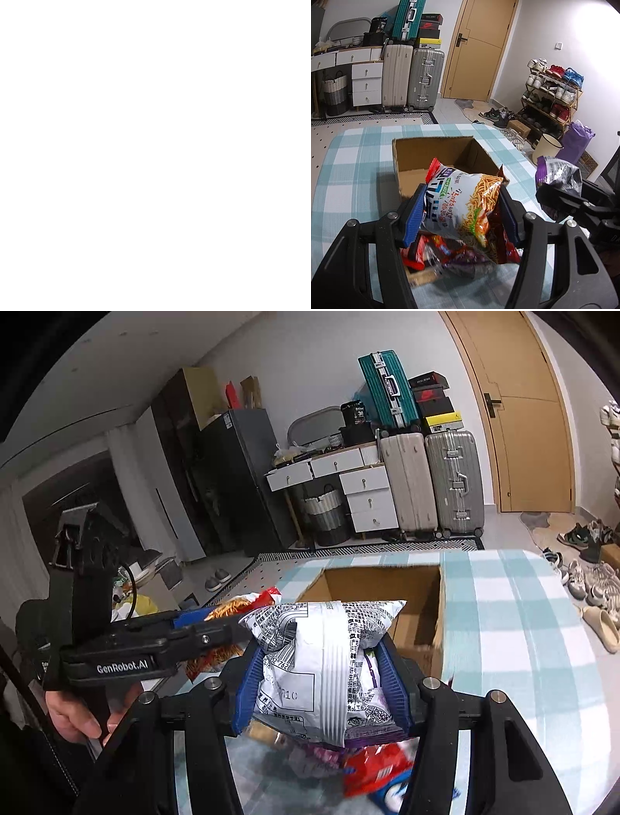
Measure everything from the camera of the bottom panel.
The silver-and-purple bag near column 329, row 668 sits 8.2 cm from the camera.
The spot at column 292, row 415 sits 190.3 cm from the camera.
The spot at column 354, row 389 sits 155.4 cm from the camera.
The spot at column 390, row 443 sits 136.1 cm from the camera.
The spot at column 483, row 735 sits 5.0 cm from the camera.
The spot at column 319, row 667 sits 8.3 cm from the camera.
